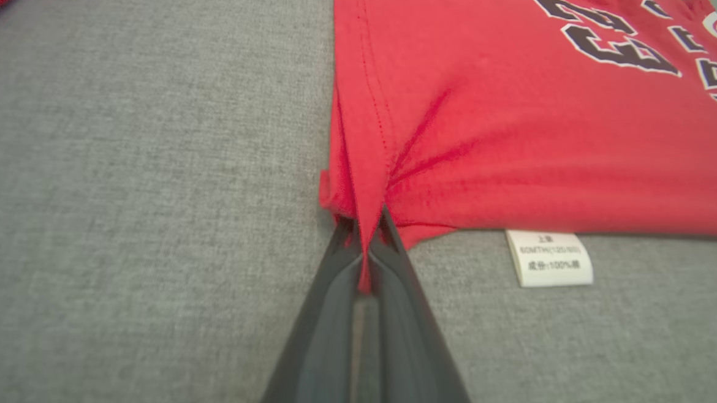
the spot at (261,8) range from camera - 5.4 in
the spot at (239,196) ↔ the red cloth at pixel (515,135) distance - 4.3 in
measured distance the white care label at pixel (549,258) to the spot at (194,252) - 4.3 in
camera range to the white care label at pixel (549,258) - 3.9 in
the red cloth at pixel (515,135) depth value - 4.8 in
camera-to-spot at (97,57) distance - 4.1 in
